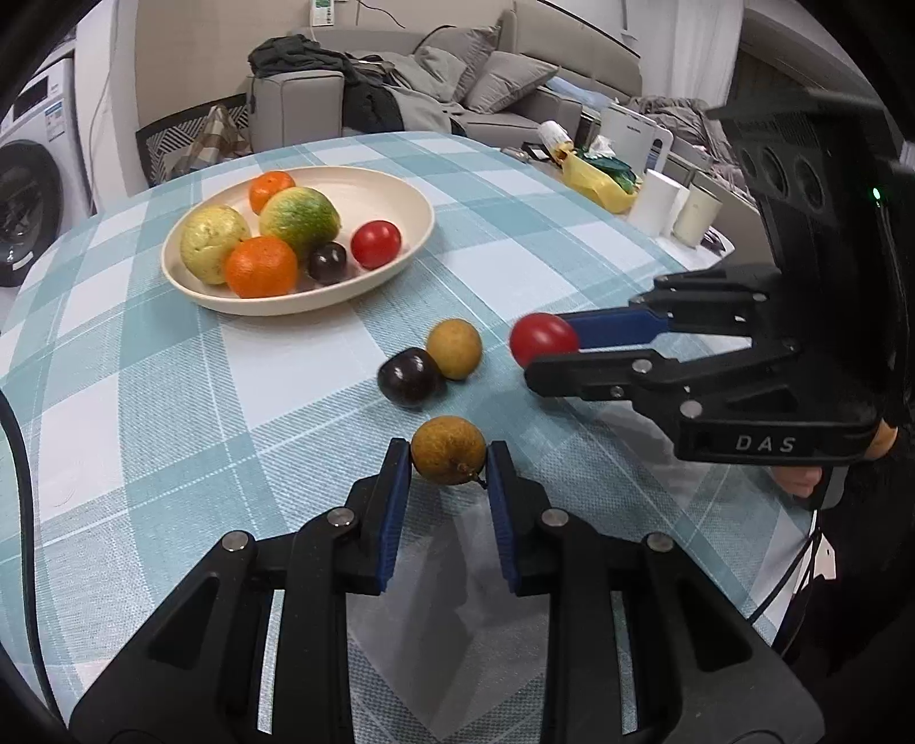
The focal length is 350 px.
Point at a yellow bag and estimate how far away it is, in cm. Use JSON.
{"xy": [579, 174], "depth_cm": 58.8}
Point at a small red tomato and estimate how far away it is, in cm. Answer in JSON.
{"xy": [541, 334], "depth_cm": 14.6}
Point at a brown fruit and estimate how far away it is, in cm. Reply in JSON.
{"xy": [446, 448], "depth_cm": 11.3}
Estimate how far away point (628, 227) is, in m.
0.36
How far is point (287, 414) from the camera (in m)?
0.15
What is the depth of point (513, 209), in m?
0.32
